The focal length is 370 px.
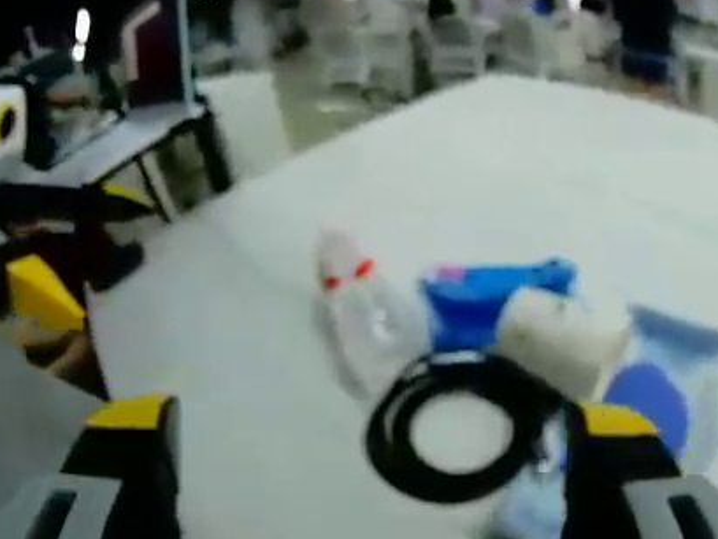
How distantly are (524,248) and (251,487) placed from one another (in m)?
0.329

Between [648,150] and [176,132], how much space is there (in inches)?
31.41

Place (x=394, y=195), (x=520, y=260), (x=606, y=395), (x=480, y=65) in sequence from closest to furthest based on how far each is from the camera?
(x=606, y=395)
(x=520, y=260)
(x=394, y=195)
(x=480, y=65)

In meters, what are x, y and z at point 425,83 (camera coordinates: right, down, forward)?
(0.587, -1.631, 2.959)

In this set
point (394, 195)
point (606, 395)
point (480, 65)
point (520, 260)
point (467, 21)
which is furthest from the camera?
point (480, 65)

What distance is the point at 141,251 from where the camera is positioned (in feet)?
1.566

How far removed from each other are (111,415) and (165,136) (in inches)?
20.98

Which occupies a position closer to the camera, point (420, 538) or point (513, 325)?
point (420, 538)

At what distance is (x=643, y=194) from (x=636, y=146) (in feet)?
0.607

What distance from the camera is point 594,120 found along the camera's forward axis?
0.606 meters

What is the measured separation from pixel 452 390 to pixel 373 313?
8.1cm

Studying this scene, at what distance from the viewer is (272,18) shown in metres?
4.007

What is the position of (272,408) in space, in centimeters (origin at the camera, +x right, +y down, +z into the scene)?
(-6.6, 10.8, 27.0)

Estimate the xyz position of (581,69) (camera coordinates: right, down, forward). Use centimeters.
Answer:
(150.3, -131.5, 191.2)

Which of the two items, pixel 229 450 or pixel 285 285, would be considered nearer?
pixel 229 450

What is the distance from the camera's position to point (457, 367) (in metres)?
0.261

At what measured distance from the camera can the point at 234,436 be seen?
0.830 feet

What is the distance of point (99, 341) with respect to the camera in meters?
0.357

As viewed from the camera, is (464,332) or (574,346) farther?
(464,332)

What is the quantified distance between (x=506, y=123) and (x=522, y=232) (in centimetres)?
37.0

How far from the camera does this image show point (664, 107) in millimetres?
634

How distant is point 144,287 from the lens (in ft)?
1.397

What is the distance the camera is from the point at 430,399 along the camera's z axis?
249 mm
